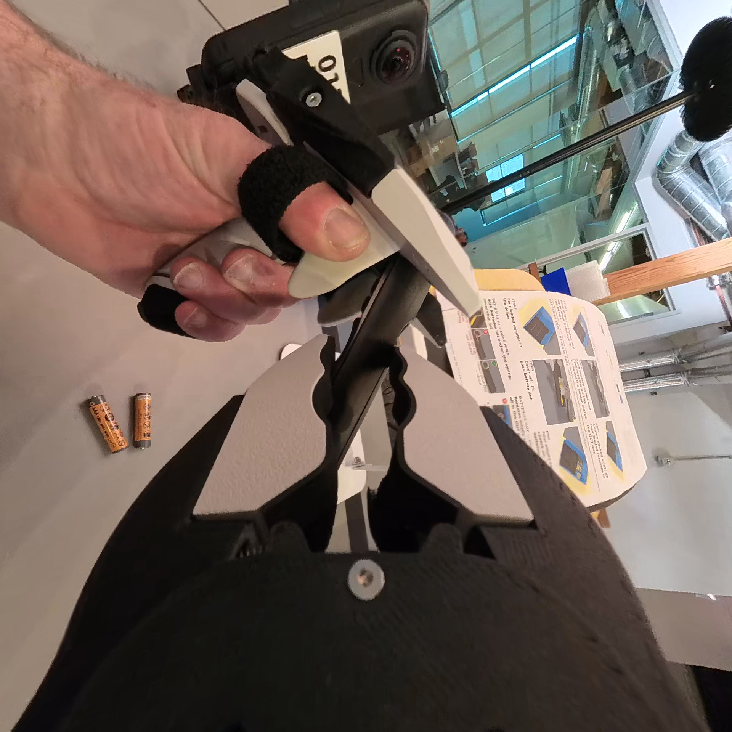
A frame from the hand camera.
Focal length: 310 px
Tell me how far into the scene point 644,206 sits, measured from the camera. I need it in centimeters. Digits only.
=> 319.5
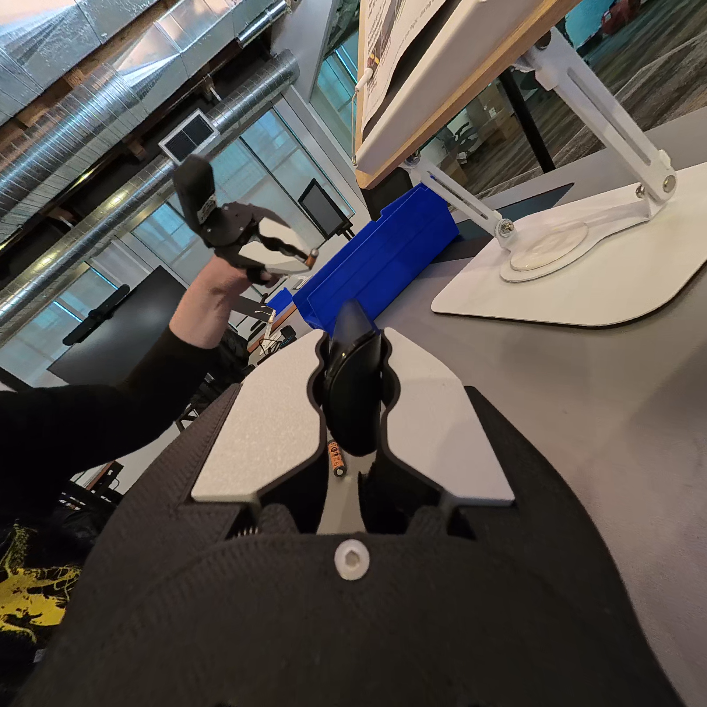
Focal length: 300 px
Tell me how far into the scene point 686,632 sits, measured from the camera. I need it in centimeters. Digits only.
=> 8.7
